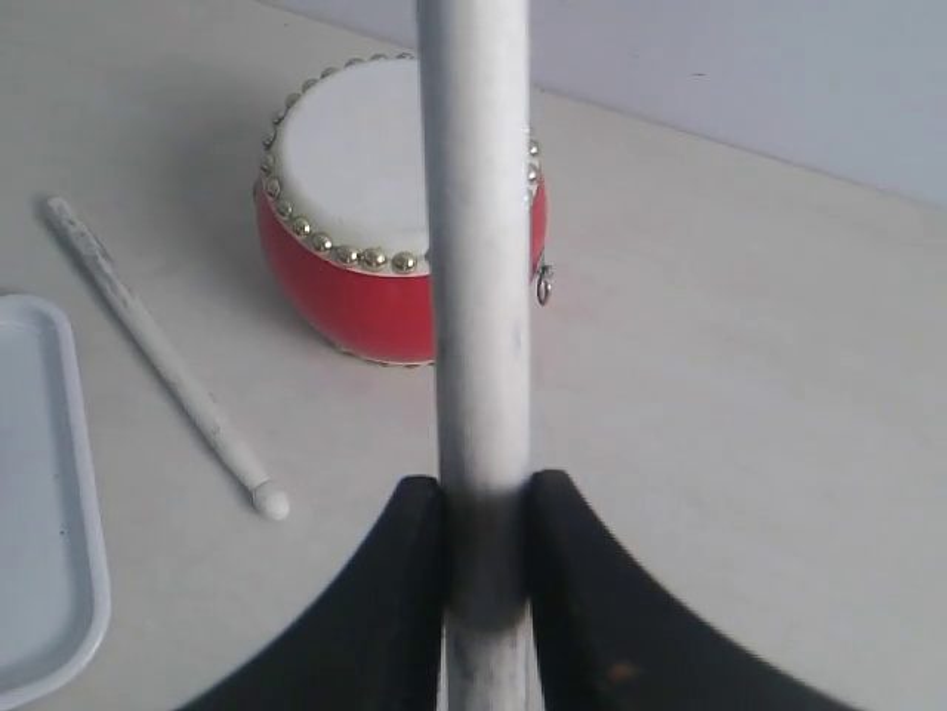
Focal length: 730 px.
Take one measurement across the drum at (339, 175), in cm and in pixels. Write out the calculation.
Actual span ≈ 13.1 cm
Opposite edges: (333, 68), (349, 352)
Apparent span = √((349 - 333)² + (352 - 68)²) = 284 px
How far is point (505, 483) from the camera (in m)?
0.10
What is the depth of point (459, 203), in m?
0.09
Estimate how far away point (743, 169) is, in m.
0.46
